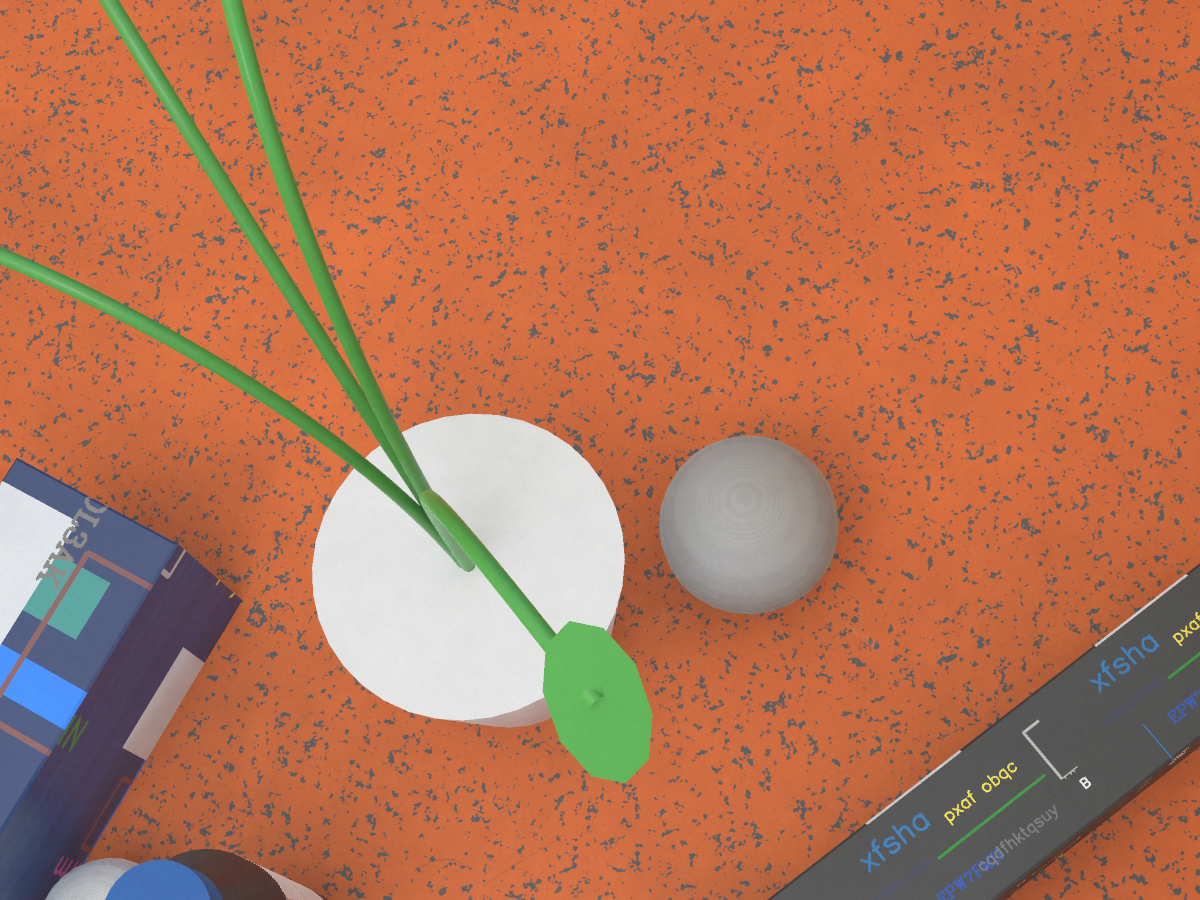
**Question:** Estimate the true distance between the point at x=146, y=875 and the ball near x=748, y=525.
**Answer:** Approximately 8.1 in.

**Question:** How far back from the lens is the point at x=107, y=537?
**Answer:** Approximately 25.6 in.

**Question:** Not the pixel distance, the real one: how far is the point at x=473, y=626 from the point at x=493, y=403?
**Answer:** Approximately 5.1 in.

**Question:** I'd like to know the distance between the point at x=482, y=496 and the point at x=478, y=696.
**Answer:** Approximately 2.4 in.

